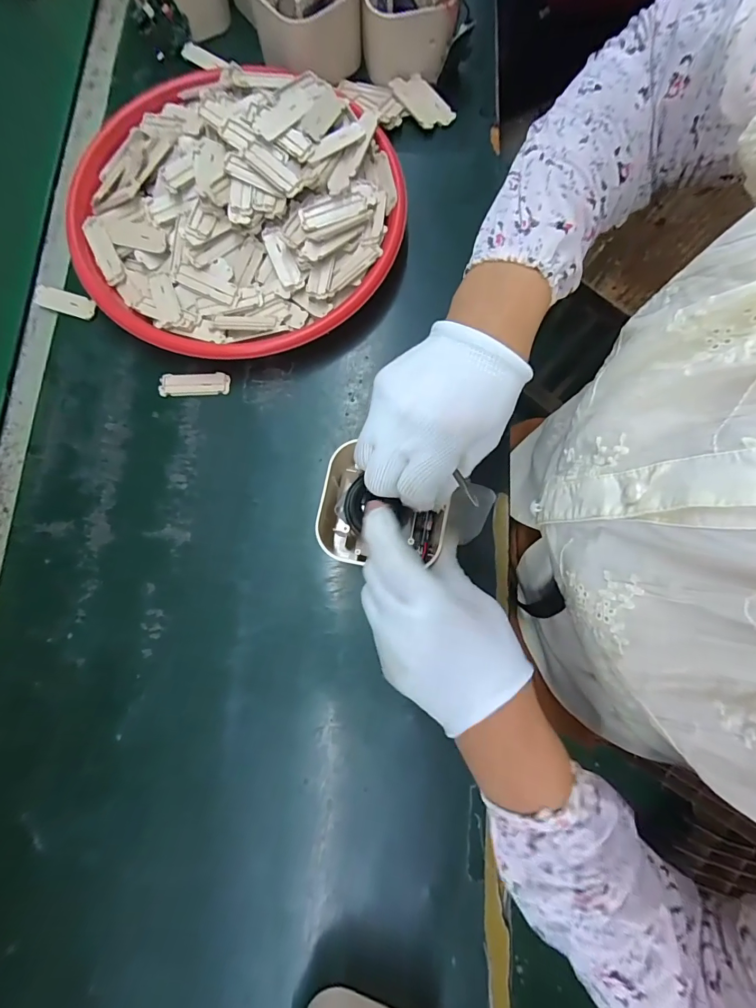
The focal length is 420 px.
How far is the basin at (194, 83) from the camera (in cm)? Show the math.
Endpoints: (65, 213), (407, 213)
Physical span ≈ 30.4 cm
Span in pixels = 407 - 65 = 342 px
Depth = focal length * physical span / span in pixels = 420 * 30.4 / 342 = 37.3 cm
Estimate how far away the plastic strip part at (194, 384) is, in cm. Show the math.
Endpoints: (158, 386), (230, 383)
Physical span ≈ 6.4 cm
Span in pixels = sqrt((230 - 158)^2 + (386 - 383)^2) = 72 px
Depth = focal length * physical span / span in pixels = 420 * 6.4 / 72 = 37.3 cm
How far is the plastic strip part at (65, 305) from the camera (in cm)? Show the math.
Endpoints: (34, 294), (96, 311)
Physical span ≈ 5.9 cm
Span in pixels = sqrt((96 - 34)^2 + (311 - 294)^2) = 64 px
Depth = focal length * physical span / span in pixels = 420 * 5.9 / 64 = 38.7 cm
